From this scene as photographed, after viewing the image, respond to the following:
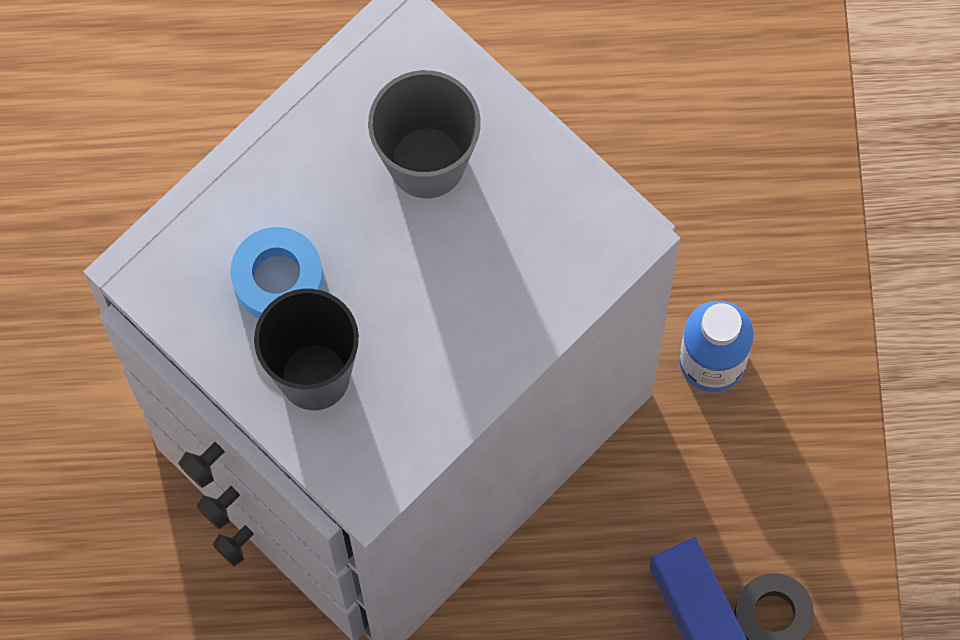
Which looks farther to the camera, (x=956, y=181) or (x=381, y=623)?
(x=956, y=181)

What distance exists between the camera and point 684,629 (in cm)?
245.6

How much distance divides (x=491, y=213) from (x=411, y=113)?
8.6cm

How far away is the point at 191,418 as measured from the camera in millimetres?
2181

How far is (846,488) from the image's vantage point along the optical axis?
251.7 centimetres

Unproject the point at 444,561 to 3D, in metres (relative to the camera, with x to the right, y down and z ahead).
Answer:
(-0.026, 0.178, 2.357)

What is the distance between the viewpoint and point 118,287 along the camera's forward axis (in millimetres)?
2132

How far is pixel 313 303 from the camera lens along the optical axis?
2.049 meters

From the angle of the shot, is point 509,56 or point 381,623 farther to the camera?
point 509,56

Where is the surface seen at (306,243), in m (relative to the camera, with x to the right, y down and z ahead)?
(-0.115, -0.051, 2.120)

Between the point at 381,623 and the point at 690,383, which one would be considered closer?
the point at 381,623

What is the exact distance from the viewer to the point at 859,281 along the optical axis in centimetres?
256.4

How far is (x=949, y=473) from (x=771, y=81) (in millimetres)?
702

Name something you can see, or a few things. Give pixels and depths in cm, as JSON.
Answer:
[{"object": "cup", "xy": [424, 131], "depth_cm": 215.7}, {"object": "bottle", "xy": [716, 346], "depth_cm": 245.3}]

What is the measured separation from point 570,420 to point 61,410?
450 mm

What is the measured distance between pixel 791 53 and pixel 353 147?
1.907 ft

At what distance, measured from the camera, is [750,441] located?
252.8 cm

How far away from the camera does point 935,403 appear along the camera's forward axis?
125.85 inches
